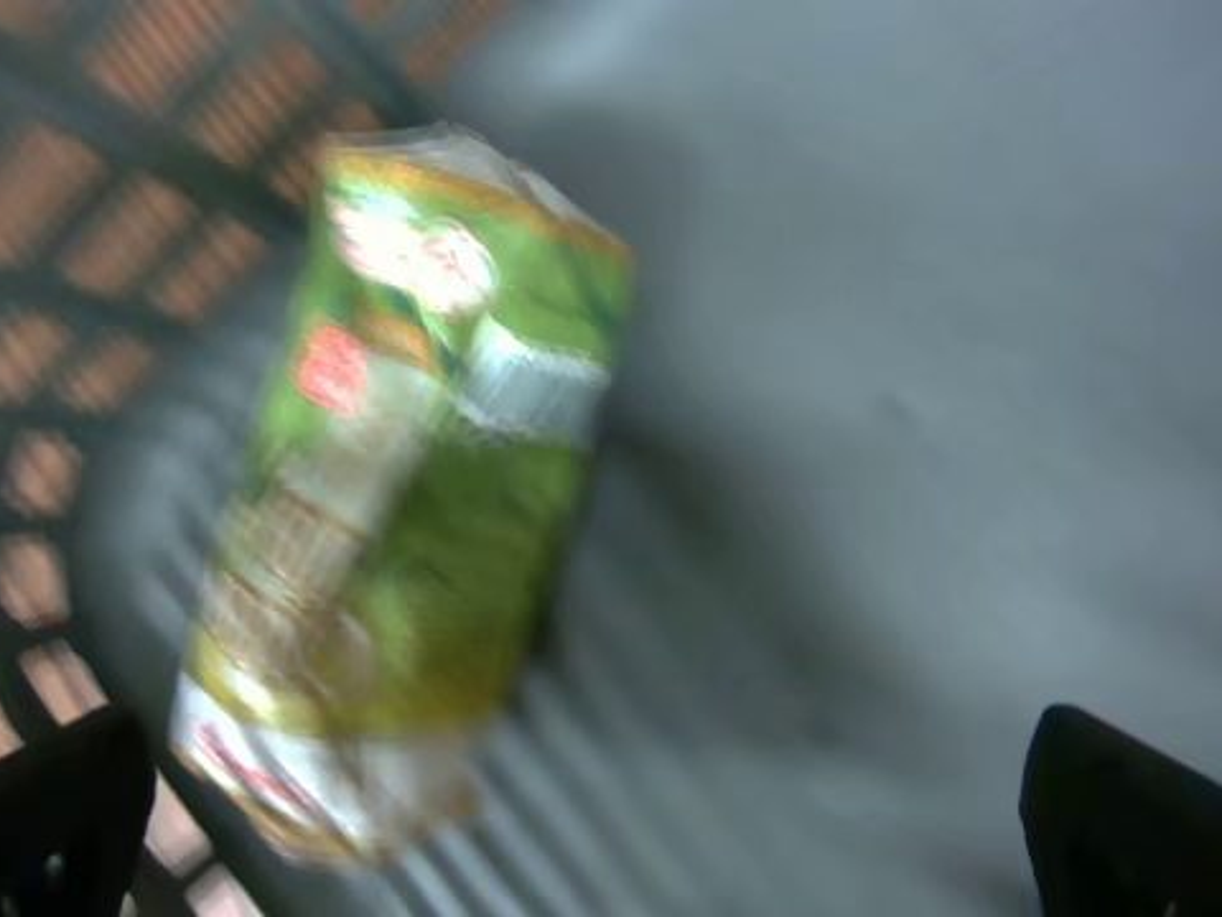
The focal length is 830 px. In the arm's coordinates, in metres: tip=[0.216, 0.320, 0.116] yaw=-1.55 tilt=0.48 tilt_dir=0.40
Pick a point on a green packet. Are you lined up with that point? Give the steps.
Green packet: pixel (403, 508)
Where the gripper would land: (647, 607)
Error right in the image ≈ -0.041 m
Error up in the image ≈ 0.024 m
Image right, in the arm's axes = (cos(yaw), sin(yaw)) = (cos(-1.55), sin(-1.55)) = (0.021, -1.000)
Image up, in the arm's axes = (-sin(yaw), cos(yaw)) = (1.000, 0.021)
Move = error right * image right + error up * image up = -0.041 * (0.021, -1.000) + 0.024 * (1.000, 0.021) = (0.023, 0.042) m
Target = tip + move = (0.216, 0.320) + (0.023, 0.042) = (0.239, 0.362) m
Length of the move = sqrt(0.023^2 + 0.042^2) = 0.048 m
Lined up (within 0.02 m)? 0.048 >= 0.02, so no
